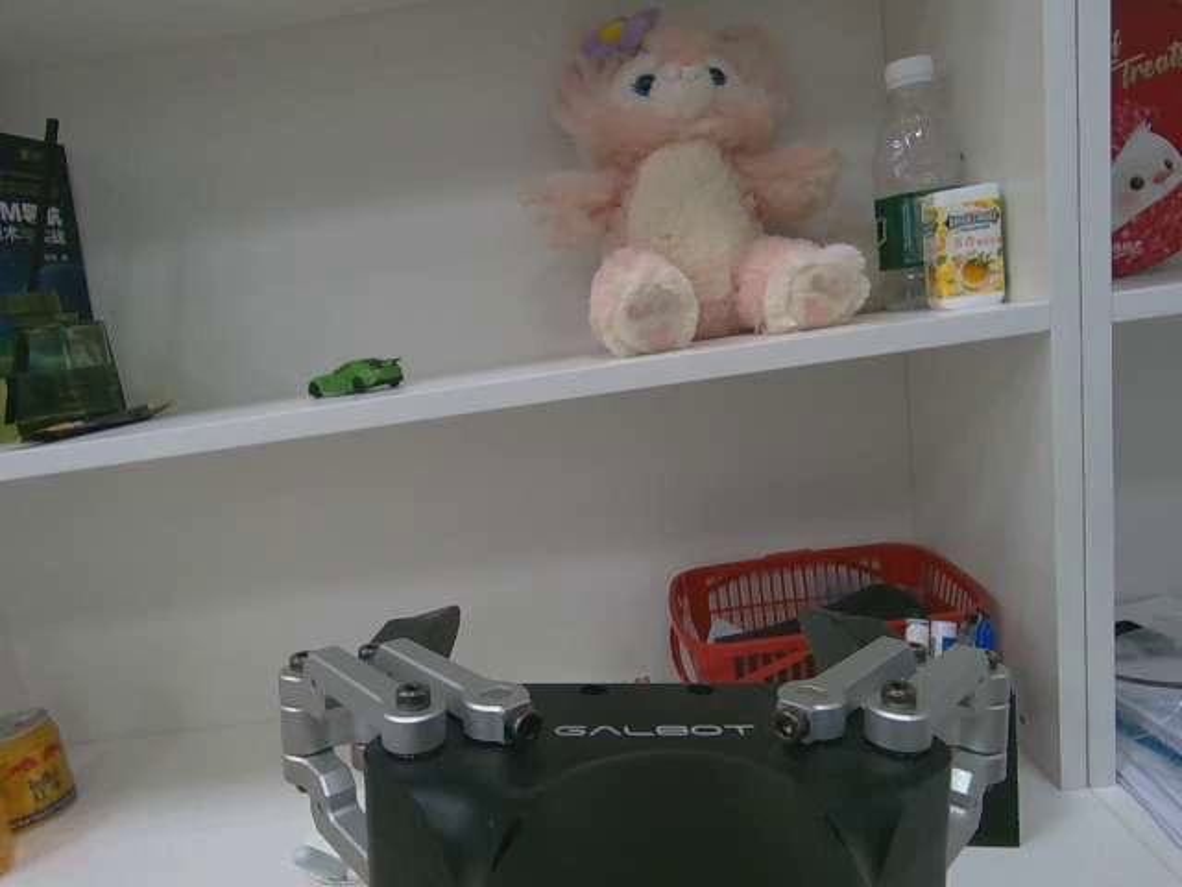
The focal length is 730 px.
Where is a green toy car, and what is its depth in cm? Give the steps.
Pixel: (355, 379)
Edges: (308, 384), (403, 370)
Size in pixels = √((403 - 308)² + (384 - 370)²) = 96 px
True size ≈ 7.7 cm
Depth = focal length × true size / size in pixels = 730 × 7.7 / 96 = 58.6 cm
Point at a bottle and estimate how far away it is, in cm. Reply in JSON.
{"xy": [915, 185], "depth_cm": 52.5}
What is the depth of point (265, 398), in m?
0.711
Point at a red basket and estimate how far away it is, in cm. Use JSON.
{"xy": [813, 592], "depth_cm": 72.8}
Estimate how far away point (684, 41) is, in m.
0.558
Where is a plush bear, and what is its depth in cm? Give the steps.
Pixel: (693, 185)
Edges: (542, 217), (818, 148)
Size in pixels = √((818 - 542)² + (217 - 148)²) = 284 px
True size ≈ 22.2 cm
Depth = focal length × true size / size in pixels = 730 × 22.2 / 284 = 57.1 cm
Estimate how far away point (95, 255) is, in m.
0.695
